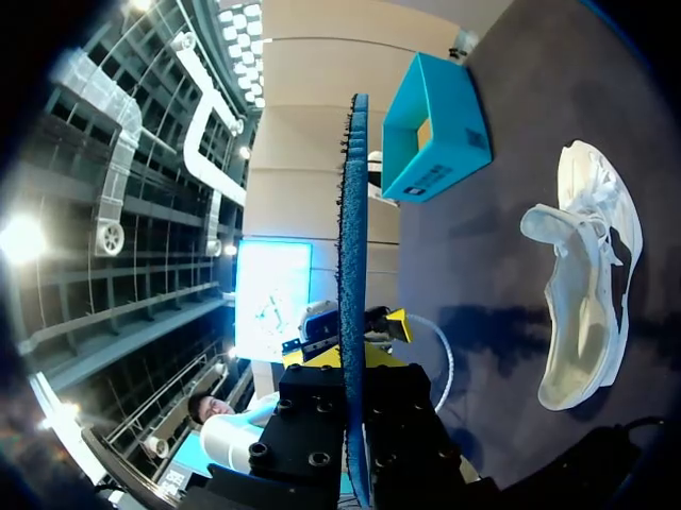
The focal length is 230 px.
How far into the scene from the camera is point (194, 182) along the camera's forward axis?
13.230 ft

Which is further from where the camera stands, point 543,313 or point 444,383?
point 444,383

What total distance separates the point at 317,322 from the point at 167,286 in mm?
5649

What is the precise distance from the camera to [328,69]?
1.46m

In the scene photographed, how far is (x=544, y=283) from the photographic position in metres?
0.24

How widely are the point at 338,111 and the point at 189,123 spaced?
328.0cm

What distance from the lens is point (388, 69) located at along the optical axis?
4.800 ft

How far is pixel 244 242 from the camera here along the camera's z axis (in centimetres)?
170.6

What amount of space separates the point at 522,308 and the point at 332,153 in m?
2.06

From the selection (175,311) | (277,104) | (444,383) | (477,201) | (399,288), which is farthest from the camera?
(175,311)

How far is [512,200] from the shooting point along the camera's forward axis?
12.33 inches

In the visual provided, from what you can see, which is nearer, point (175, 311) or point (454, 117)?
point (454, 117)

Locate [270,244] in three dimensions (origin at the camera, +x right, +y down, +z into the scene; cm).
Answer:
(-69.7, -13.5, 175.2)

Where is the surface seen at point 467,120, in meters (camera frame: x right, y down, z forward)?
(0.225, -0.283, 0.345)

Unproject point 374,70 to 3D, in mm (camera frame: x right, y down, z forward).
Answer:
(167, -1732, 1483)

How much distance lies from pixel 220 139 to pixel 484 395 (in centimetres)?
663.8

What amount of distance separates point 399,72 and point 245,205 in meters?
1.92

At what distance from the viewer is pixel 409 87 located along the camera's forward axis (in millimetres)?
480

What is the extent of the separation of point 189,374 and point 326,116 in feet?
20.93

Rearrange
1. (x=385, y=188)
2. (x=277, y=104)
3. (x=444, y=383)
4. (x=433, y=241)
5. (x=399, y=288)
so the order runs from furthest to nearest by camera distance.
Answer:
(x=277, y=104) → (x=399, y=288) → (x=385, y=188) → (x=433, y=241) → (x=444, y=383)

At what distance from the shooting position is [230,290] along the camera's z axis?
5799 mm

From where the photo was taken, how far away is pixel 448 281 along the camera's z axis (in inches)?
20.98

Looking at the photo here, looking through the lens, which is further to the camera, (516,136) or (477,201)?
(477,201)
